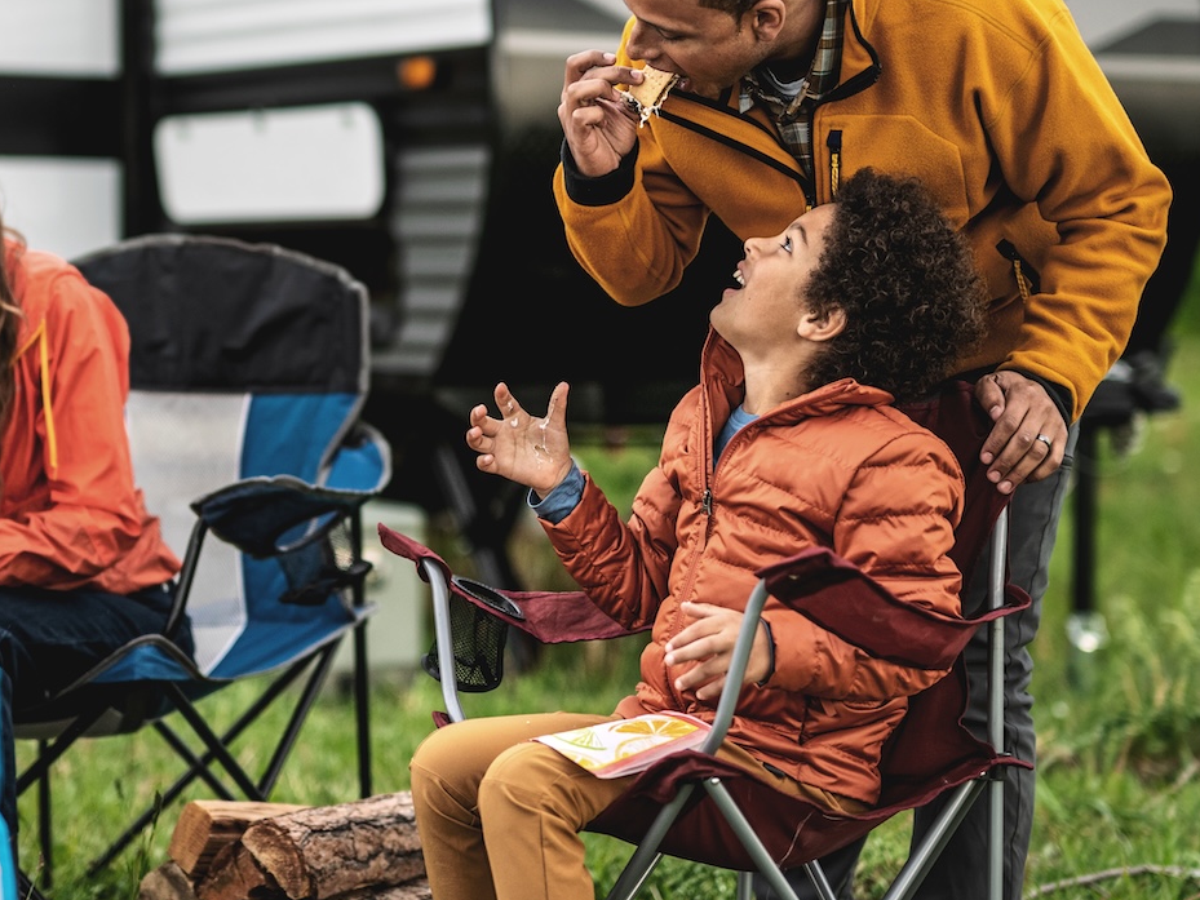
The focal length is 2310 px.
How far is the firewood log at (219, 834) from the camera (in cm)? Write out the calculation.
Edge pixels: (196, 881), (303, 804)
Actual span ≈ 17.3 cm
Span in pixels = √((303 - 196)² + (881 - 804)²) = 132 px
Depth = focal length × actual span / span in pixels = 2310 × 17.3 / 132 = 302.8 cm
